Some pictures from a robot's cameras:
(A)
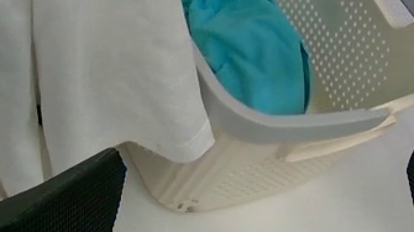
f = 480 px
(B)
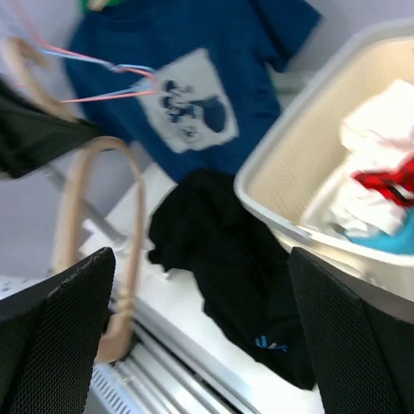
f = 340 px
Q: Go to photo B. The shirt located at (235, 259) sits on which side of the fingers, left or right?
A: right
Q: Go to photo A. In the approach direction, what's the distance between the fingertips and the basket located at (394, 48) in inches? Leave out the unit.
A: 11.0
